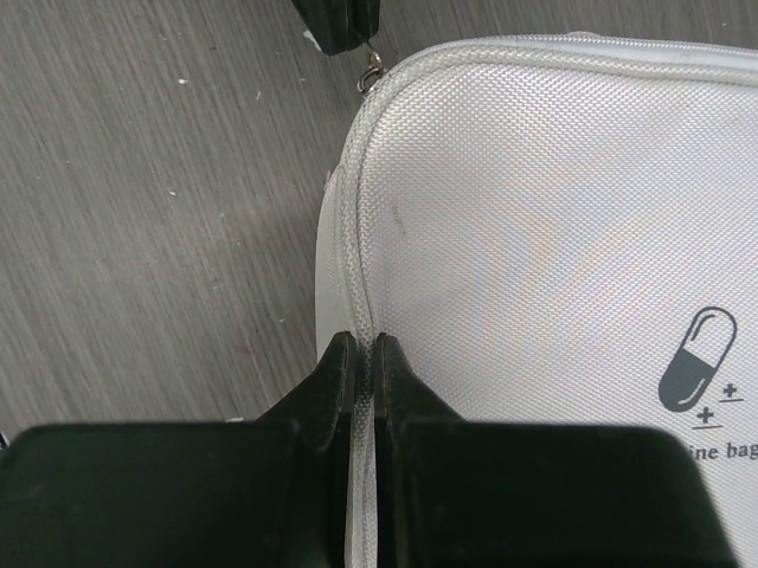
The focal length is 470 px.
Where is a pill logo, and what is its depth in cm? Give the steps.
Location: (701, 354)
Endpoints: (672, 409), (724, 310)
Apparent size = sqrt((724 - 672)**2 + (409 - 310)**2) = 112 px
Actual size ~ 4.5 cm
Depth = focal length * actual size / apparent size = 470 * 4.5 / 112 = 18.9 cm
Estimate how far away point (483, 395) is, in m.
0.168
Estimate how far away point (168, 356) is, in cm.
21.7
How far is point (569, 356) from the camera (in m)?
0.174
